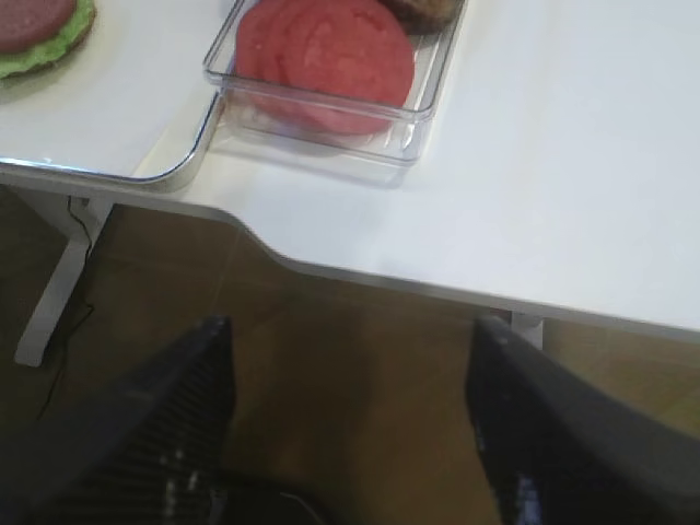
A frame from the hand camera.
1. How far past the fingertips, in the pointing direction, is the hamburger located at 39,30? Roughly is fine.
approximately 270 millimetres
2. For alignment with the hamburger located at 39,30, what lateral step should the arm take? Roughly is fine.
199 millimetres to the left
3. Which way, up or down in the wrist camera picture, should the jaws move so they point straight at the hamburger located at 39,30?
up
